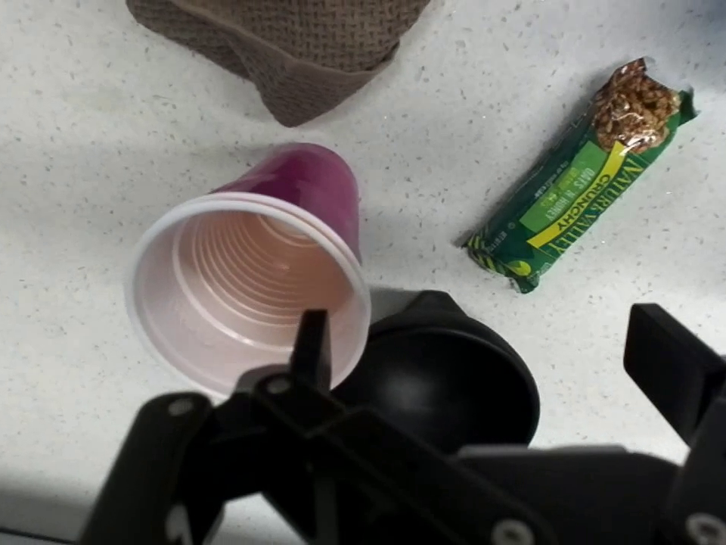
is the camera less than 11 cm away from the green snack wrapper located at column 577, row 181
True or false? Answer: False
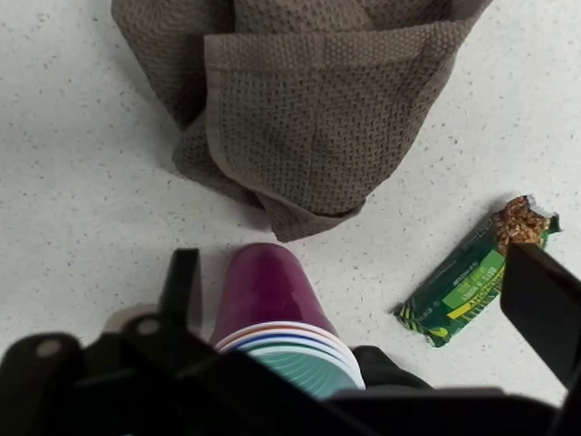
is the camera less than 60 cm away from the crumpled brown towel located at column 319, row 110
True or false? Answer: True
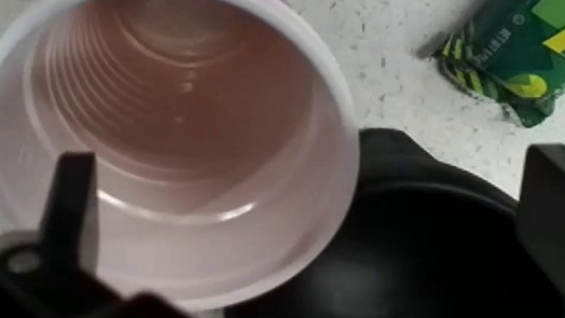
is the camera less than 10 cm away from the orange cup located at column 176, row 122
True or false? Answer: False
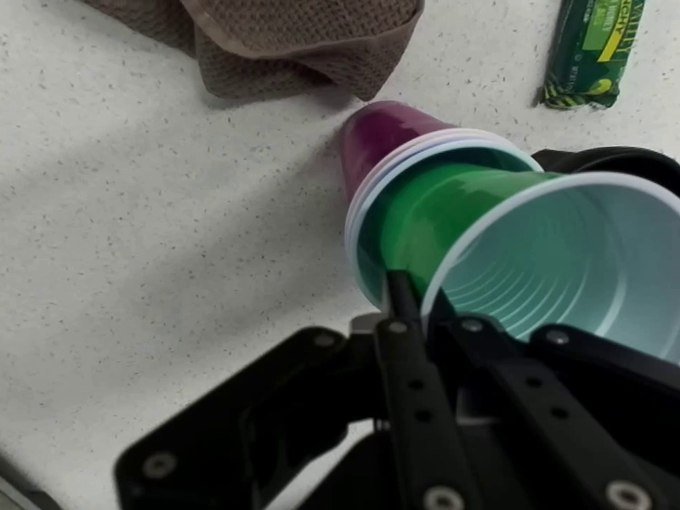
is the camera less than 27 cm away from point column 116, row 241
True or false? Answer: False
